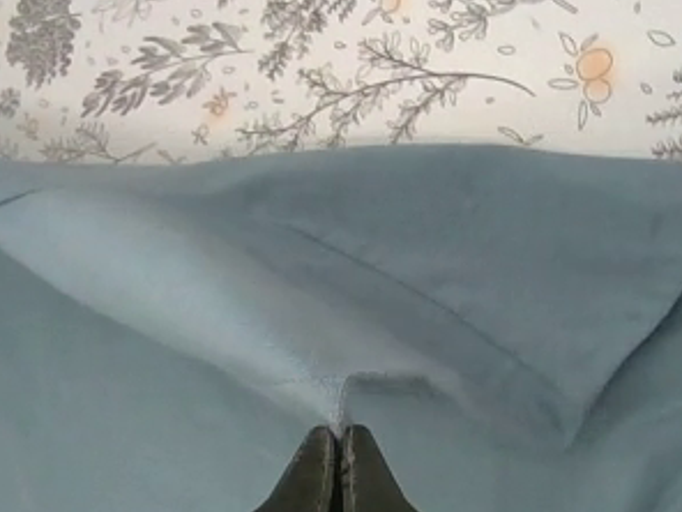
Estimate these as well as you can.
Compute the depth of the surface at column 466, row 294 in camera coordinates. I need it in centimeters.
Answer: Its depth is about 32.7 cm.
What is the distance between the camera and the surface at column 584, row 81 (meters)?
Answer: I'd estimate 0.332 m.
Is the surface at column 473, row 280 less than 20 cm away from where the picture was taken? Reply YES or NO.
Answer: NO.
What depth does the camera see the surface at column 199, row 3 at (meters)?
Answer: 0.440 m from the camera.
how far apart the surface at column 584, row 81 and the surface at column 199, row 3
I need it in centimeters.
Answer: 19.7 cm
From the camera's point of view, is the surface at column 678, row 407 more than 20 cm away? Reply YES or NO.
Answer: YES.
